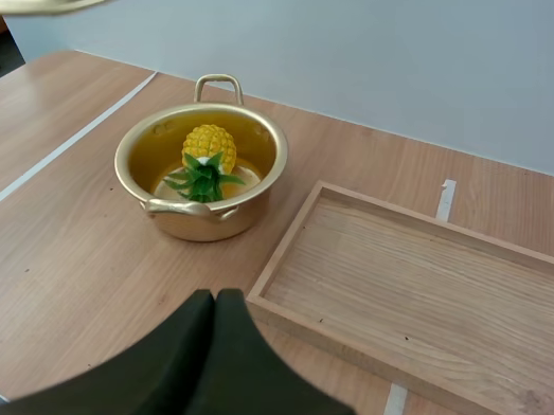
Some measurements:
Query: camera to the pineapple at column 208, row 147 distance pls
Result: 42.1 cm
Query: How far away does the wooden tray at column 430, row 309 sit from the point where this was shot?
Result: 35.1 cm
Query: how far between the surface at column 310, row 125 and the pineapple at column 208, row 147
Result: 17.4 cm
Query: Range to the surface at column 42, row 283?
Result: 37.0 cm
